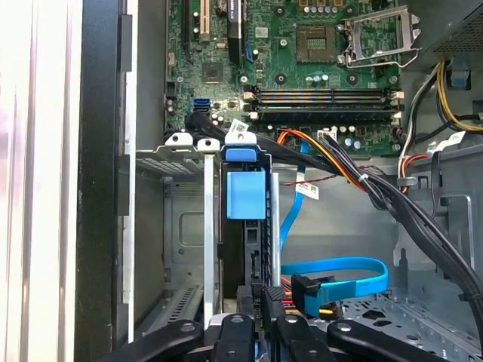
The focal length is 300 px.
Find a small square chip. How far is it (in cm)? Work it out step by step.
Position in the image: (212, 71)
Endpoints: (212, 62), (212, 83)
Apparent size = 83 - 62 = 21 px
Real size ≈ 2.2 cm
Distance from the camera = focal length · real size / apparent size = 300 · 2.2 / 21 = 31.4 cm
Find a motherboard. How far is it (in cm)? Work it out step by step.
Position in the image: (259, 64)
Endpoints: (167, 78), (398, 78)
Apparent size = 398 - 167 = 231 px
Real size ≈ 24.5 cm
Distance from the camera = focal length · real size / apparent size = 300 · 24.5 / 231 = 31.8 cm
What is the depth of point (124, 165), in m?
0.155
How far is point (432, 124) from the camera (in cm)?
32.3
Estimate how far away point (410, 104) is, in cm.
32.1
